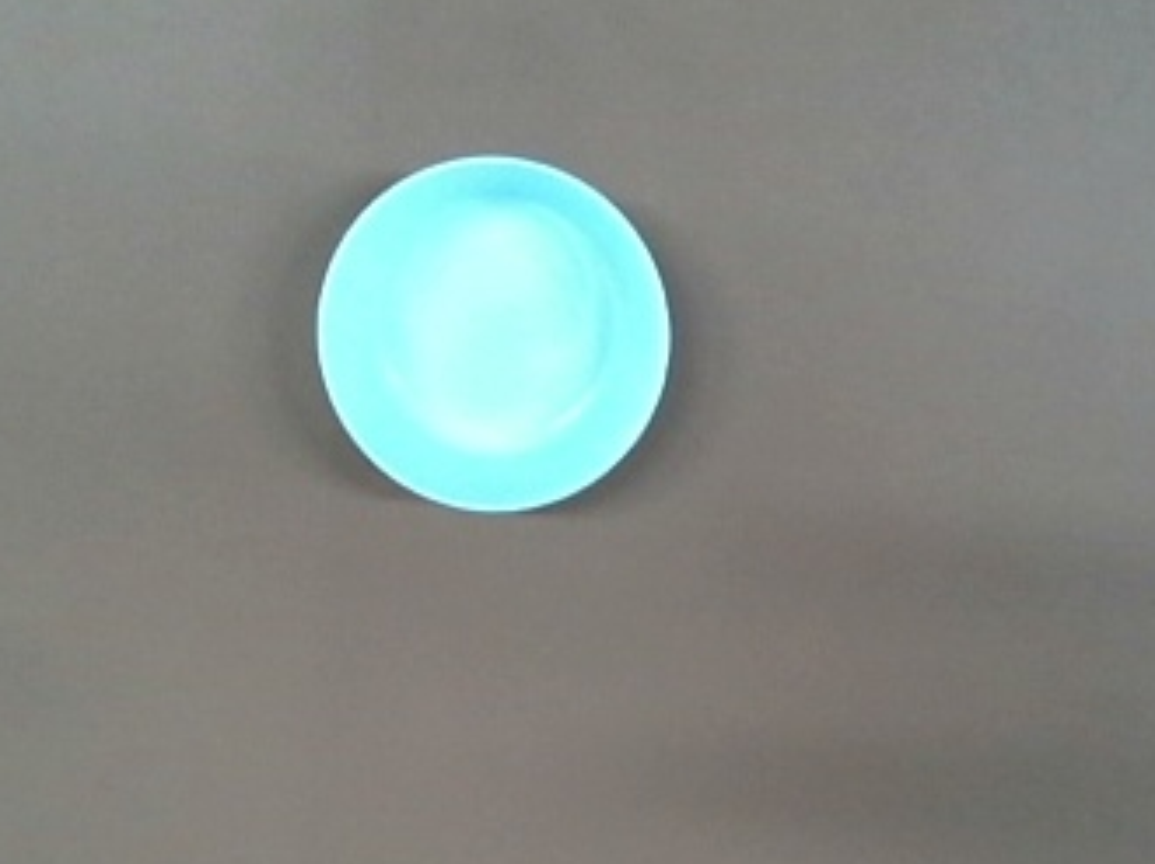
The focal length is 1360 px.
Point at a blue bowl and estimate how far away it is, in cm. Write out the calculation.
Pixel: (498, 334)
Edges: (316, 335), (670, 335)
Span in the image = 670 − 316 = 354 px
True span ≈ 12.2 cm
Depth = focal length × true span / span in the image = 1360 × 12.2 / 354 = 46.9 cm
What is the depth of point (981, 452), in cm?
52.4
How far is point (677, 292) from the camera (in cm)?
50.3
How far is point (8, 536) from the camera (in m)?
0.516
